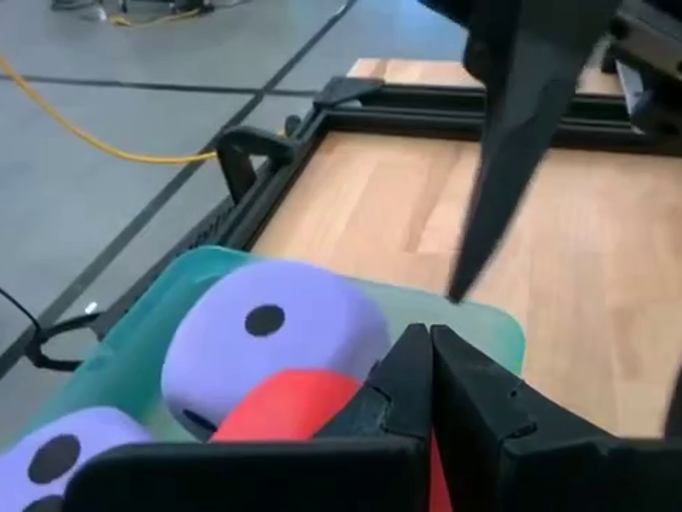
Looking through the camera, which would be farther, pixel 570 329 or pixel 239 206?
pixel 239 206

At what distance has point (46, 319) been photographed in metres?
1.474

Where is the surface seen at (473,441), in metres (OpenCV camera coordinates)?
(0.020, 0.028, 0.068)

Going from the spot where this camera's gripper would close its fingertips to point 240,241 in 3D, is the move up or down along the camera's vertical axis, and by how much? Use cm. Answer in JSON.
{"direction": "up", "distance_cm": 3.1}

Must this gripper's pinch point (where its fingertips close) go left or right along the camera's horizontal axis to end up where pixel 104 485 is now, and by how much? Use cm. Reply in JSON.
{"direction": "left", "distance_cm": 3.9}

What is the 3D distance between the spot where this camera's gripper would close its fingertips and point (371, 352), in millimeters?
82

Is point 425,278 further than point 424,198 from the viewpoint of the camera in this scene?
No

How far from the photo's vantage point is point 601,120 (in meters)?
0.380

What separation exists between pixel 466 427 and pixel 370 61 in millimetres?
543

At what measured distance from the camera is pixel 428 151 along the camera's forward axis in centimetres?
40.9

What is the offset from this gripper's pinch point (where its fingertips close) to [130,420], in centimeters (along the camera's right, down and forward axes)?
(-9.7, 4.0, 6.7)

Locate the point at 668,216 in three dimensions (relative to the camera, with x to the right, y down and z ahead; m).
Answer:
(0.236, -0.028, 0.309)

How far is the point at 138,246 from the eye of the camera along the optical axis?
1.659 m

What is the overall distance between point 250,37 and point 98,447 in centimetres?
315.5

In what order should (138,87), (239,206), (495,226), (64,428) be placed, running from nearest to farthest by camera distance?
(495,226), (64,428), (239,206), (138,87)

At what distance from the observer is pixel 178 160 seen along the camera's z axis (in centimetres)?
201.8

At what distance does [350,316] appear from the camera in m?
0.190

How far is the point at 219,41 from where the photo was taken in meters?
2.965

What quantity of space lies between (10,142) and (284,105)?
1323 mm

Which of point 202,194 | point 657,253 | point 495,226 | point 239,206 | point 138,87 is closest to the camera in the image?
point 495,226

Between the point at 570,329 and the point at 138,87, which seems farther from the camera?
the point at 138,87

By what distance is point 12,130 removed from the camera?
96.25 inches

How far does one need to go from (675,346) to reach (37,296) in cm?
175.4

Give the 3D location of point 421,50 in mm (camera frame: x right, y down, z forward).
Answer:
(442, -1121, 2485)

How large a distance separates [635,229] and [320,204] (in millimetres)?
236

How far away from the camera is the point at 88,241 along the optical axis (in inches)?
67.65

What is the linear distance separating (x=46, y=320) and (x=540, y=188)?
1.550 m
